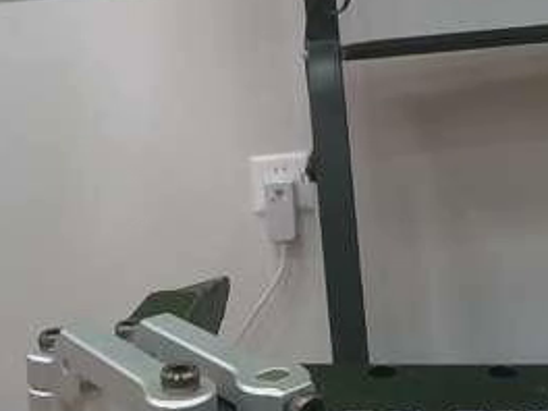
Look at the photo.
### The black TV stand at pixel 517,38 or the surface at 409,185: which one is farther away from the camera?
the surface at 409,185

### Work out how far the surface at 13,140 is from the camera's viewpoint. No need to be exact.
1.2 metres

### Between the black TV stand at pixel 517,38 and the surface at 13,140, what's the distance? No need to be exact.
0.8 metres

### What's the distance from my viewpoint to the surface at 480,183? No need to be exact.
1.2 metres

